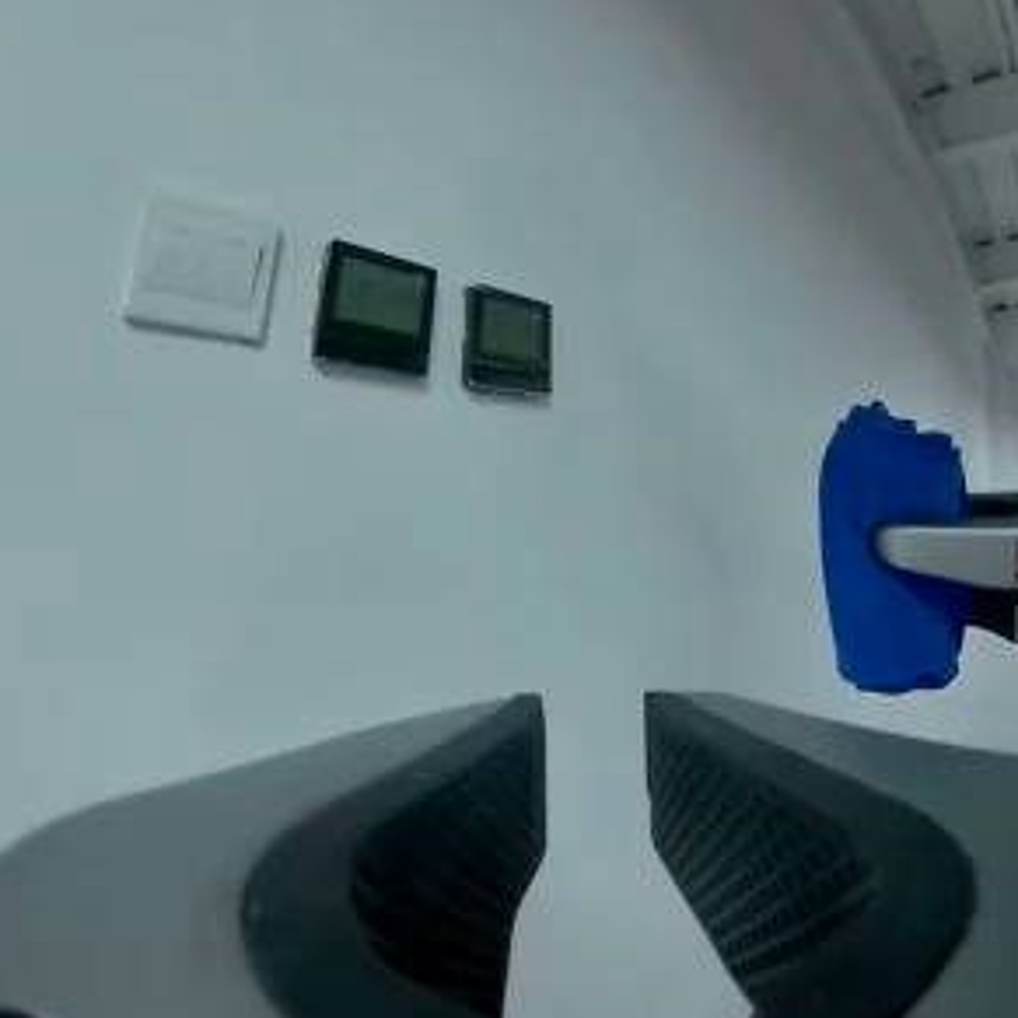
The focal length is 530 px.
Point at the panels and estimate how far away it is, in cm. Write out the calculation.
Pixel: (379, 306)
Edges: (321, 303), (432, 318)
Span in pixels = sqrt((432 - 321)^2 + (318 - 303)^2) = 112 px
Actual span: about 8.6 cm
Distance from the camera = focal length * actual span / span in pixels = 530 * 8.6 / 112 = 40.7 cm
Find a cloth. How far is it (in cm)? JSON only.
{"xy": [876, 624], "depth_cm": 25.2}
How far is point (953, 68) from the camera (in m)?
1.84
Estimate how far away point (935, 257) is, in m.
2.04
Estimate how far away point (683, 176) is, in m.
0.71
